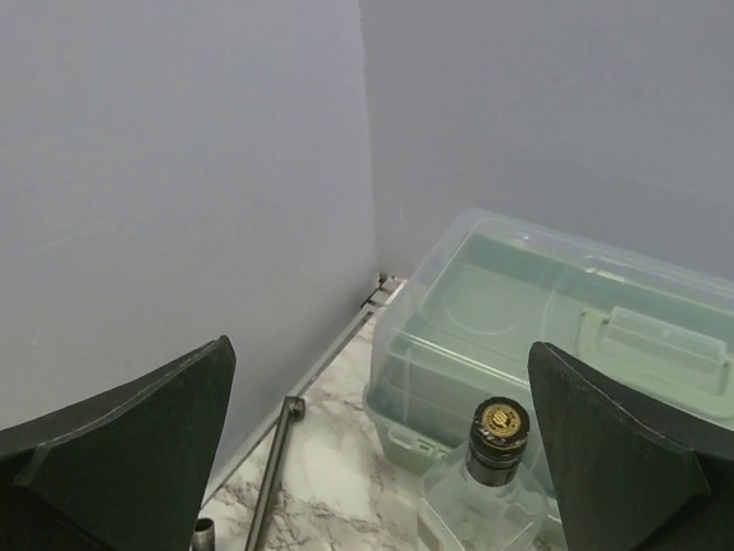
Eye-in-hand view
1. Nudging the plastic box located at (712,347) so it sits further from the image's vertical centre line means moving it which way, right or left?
Right.
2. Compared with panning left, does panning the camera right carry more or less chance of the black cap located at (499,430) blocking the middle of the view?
More.
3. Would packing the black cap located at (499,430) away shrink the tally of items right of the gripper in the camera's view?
Yes.
